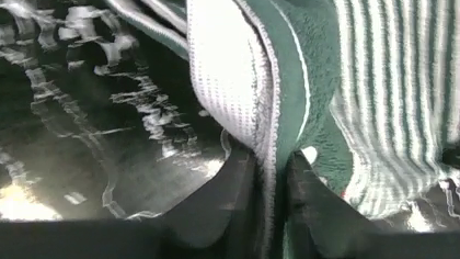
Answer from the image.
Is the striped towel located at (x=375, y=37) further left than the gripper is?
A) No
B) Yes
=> A)
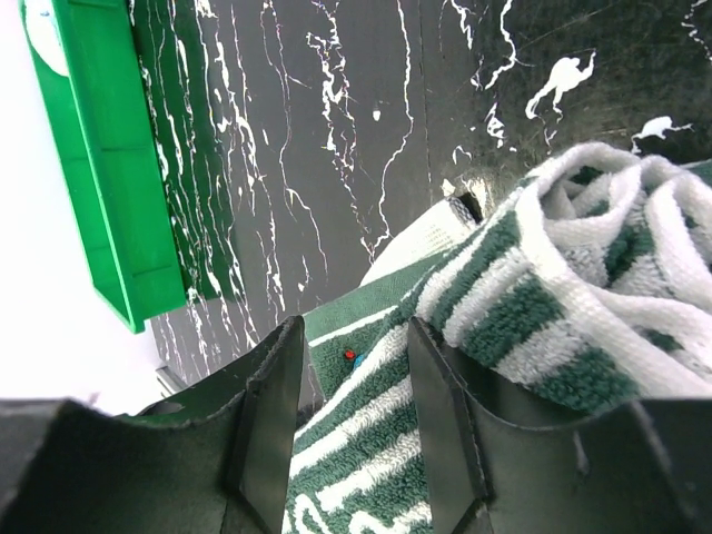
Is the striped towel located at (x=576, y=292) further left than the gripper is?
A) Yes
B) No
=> B)
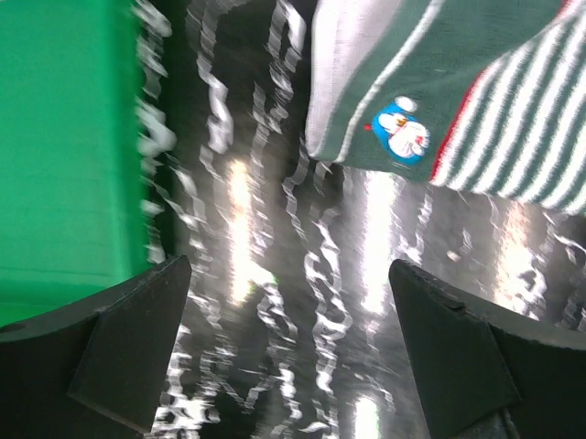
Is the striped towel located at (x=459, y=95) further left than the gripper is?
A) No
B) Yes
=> A)
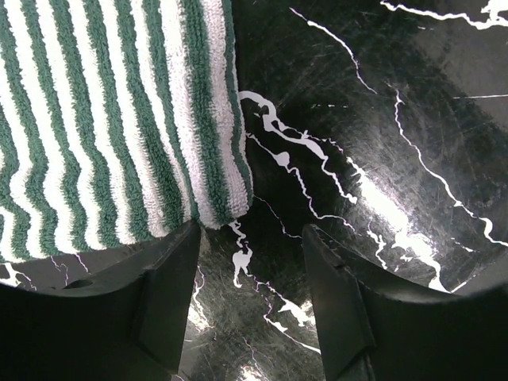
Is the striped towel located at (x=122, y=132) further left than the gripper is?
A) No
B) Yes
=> B)
